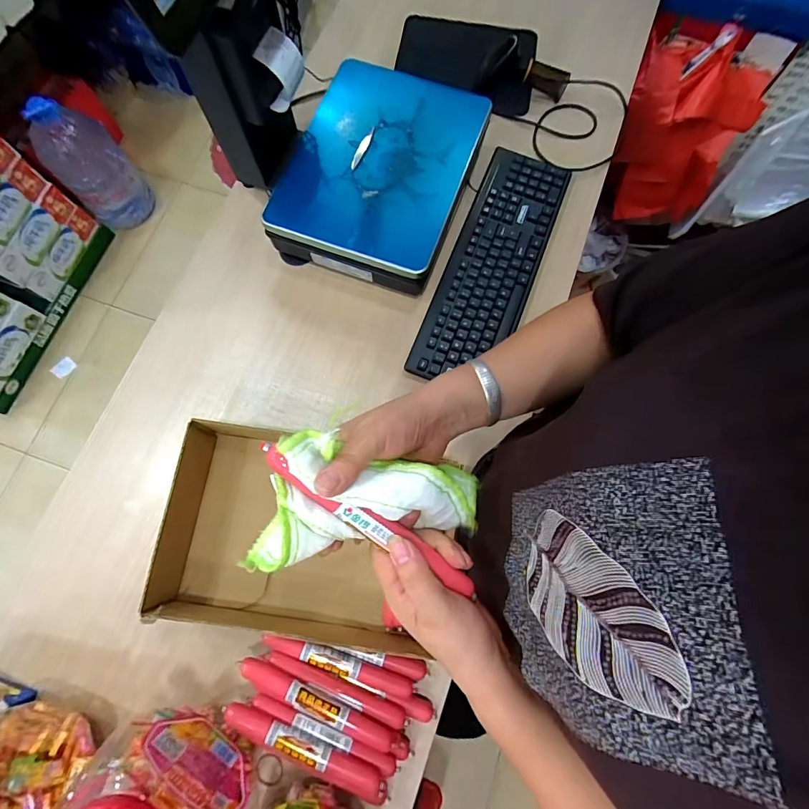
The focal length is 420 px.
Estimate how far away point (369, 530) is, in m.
0.29
